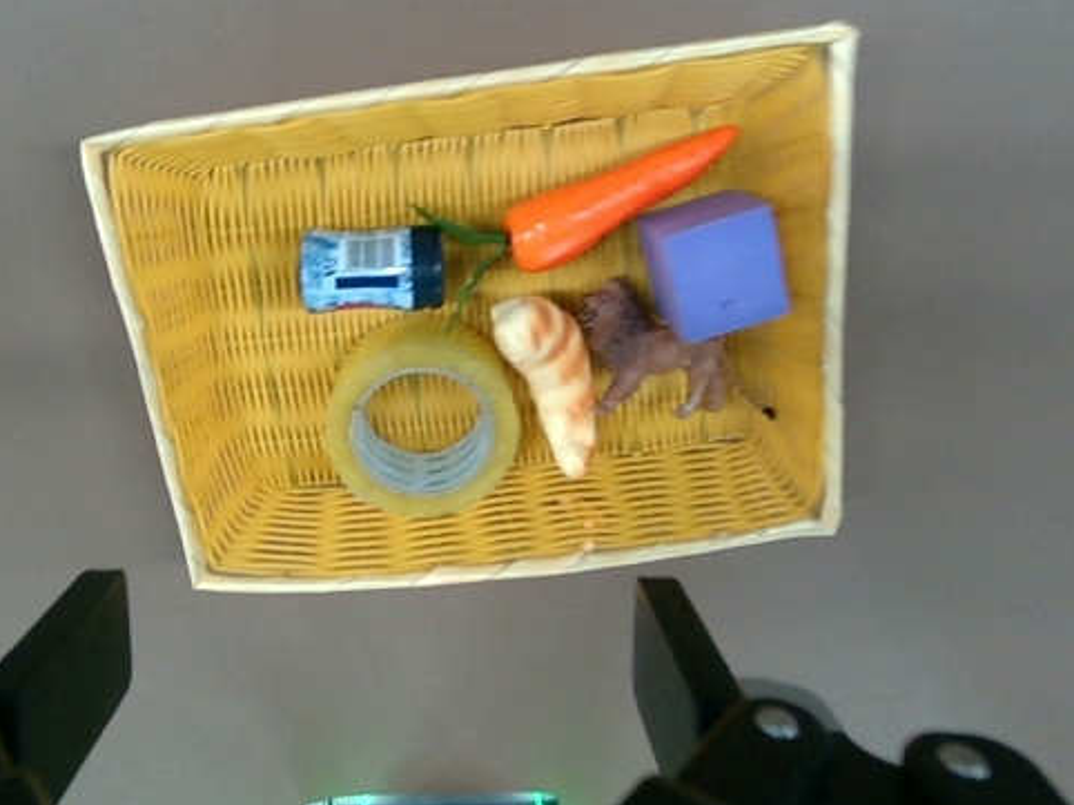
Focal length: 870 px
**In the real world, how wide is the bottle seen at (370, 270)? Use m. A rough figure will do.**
My estimate is 0.04 m.

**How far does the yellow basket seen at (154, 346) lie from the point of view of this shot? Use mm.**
Looks like 477 mm.

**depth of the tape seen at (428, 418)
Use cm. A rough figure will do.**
About 55 cm.

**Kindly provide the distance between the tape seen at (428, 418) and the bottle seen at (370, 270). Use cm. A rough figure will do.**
They're about 12 cm apart.

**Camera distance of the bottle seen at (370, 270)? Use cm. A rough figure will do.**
Approximately 47 cm.

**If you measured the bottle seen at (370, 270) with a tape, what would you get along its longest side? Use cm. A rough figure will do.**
around 8 cm

